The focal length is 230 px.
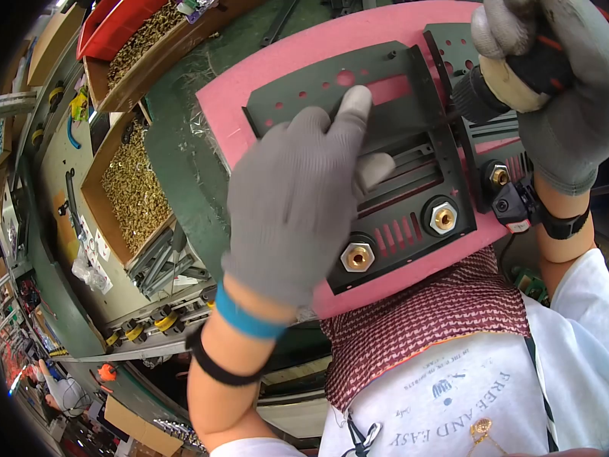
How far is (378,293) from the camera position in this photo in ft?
0.781

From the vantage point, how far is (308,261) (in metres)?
0.127

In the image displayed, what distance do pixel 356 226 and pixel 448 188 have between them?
0.312ft

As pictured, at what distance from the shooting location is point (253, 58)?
0.164 m

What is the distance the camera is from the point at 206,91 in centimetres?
17.7

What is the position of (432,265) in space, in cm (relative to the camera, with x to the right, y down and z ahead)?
(14.2, 4.2, 22.9)

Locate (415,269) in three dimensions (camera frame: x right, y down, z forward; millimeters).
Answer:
(121, 45, 231)

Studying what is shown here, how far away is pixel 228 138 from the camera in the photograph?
0.194 meters

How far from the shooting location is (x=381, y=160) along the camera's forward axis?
152 mm

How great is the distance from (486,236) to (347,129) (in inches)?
8.62

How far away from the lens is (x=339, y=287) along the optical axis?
0.673ft

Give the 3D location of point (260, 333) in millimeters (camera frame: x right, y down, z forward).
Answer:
(-29, 66, 137)

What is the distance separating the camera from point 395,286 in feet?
0.775

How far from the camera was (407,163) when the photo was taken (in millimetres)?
191
